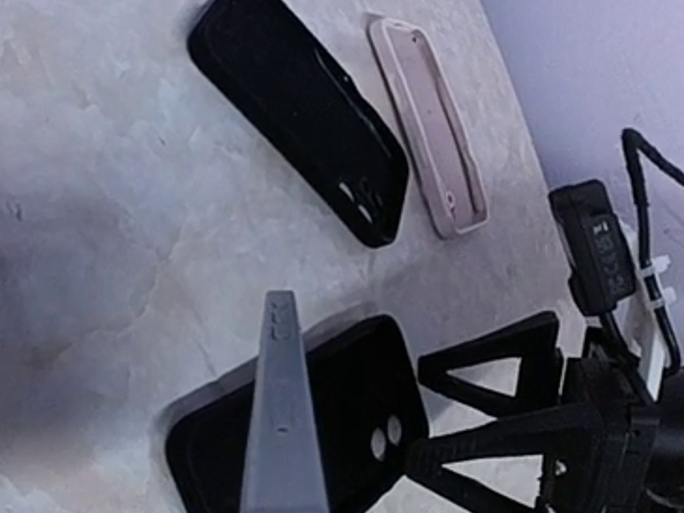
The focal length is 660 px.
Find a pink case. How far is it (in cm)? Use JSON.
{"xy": [428, 122], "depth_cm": 43.5}
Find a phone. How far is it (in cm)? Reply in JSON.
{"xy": [356, 394], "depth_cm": 30.6}
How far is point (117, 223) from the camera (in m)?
0.23
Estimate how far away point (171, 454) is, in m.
0.22
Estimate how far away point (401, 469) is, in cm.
31.3
